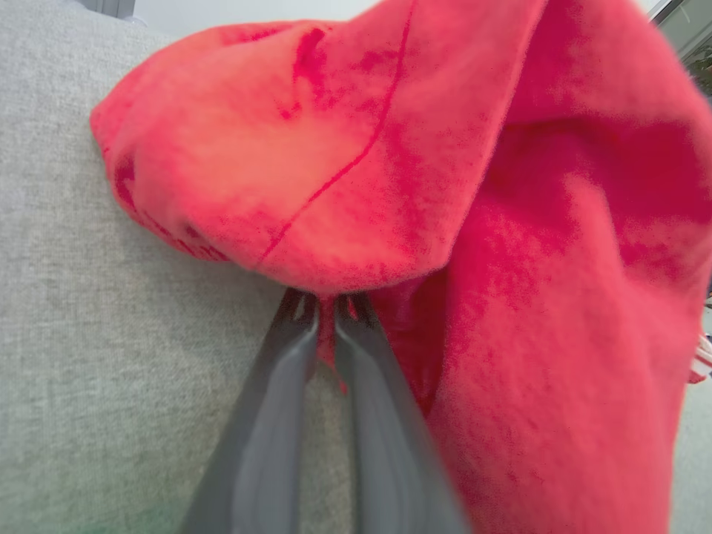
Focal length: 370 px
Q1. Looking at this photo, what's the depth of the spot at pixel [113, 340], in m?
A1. It's roughly 0.092 m from the lens.

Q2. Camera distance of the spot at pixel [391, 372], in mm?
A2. The camera is 75 mm from the spot at pixel [391, 372].

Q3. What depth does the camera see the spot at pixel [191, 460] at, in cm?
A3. The camera is 8.8 cm from the spot at pixel [191, 460].

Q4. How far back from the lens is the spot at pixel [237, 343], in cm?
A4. Depth: 11.2 cm.

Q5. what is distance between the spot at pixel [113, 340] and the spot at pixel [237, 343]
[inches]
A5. The distance is about 1.4 in.

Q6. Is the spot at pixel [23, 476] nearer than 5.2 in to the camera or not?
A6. Yep

